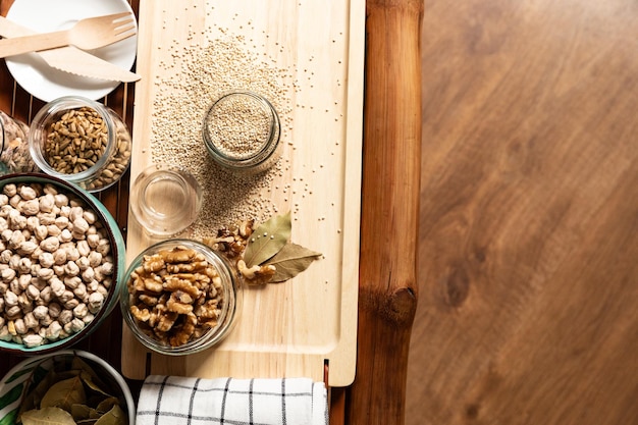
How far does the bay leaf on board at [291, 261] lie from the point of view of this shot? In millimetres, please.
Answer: 886
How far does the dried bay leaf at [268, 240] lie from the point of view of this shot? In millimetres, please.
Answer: 885
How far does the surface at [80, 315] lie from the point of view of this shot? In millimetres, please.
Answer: 826
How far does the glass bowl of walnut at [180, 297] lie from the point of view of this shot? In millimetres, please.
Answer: 803
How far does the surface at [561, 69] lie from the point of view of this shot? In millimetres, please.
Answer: 1185
